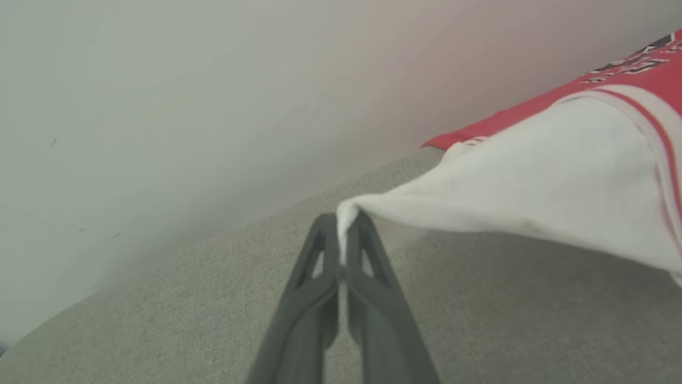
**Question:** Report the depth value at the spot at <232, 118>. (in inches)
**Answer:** Somewhere near 15.7 in.

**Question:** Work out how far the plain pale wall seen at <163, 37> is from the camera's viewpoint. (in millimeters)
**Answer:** Close to 356 mm.

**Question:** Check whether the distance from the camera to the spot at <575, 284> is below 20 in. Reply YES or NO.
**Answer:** YES

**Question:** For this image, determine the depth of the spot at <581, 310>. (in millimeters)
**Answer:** The spot at <581, 310> sits about 171 mm away.

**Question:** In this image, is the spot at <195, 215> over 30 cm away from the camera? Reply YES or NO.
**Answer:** YES

